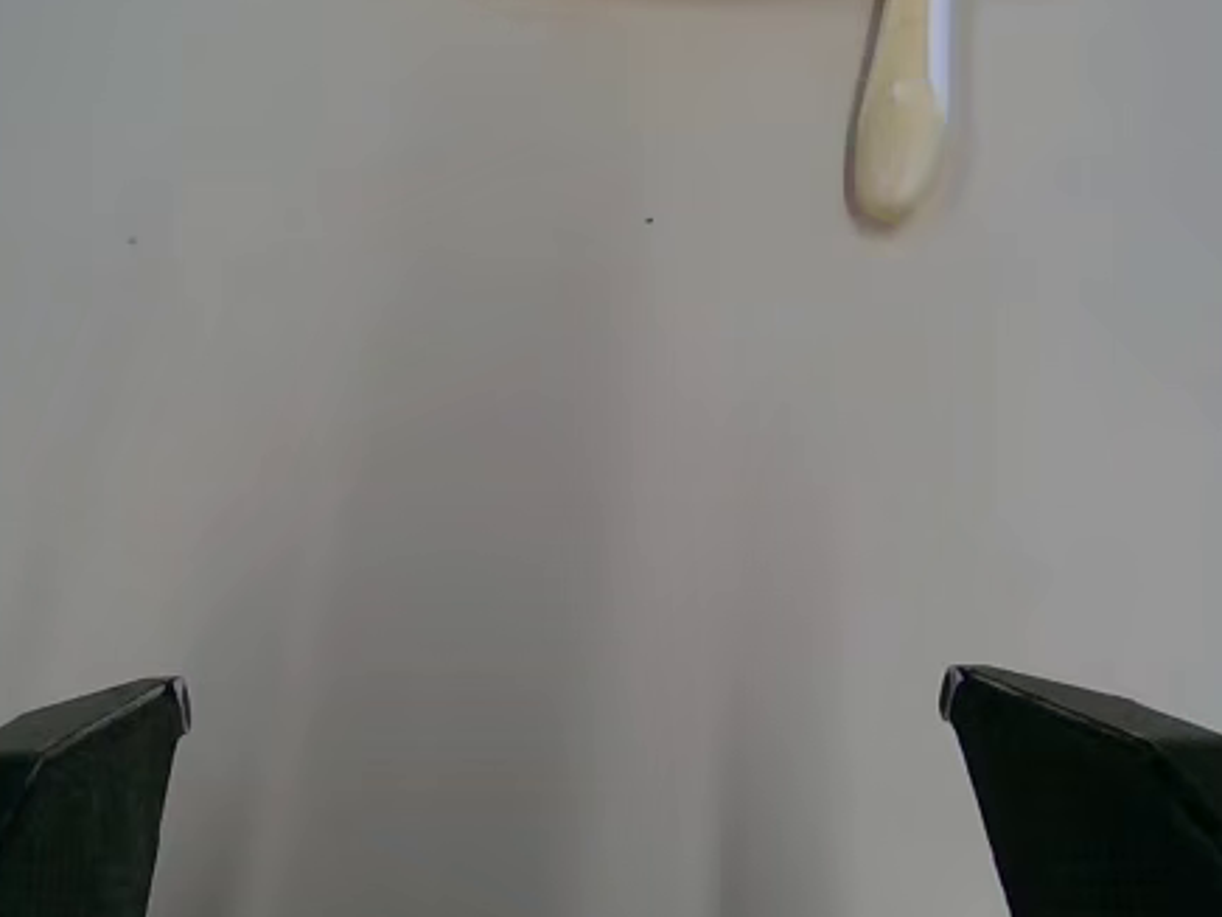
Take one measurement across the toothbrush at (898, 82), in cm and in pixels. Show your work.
Physical span ≈ 1.6 cm
Edge pixels: (868, 79), (948, 87)
Apparent span = √((948 - 868)² + (87 - 79)²) = 80 px
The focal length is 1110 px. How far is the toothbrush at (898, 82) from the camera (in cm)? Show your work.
Depth = focal length · physical span / apparent span = 1110 · 1.6 / 80 = 22.2 cm
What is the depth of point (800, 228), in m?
0.226
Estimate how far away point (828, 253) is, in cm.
22.3
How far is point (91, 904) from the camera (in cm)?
7.9
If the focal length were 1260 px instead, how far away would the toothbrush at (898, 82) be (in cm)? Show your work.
Depth = focal length · physical span / apparent span = 1260 · 1.6 / 80 = 25.2 cm
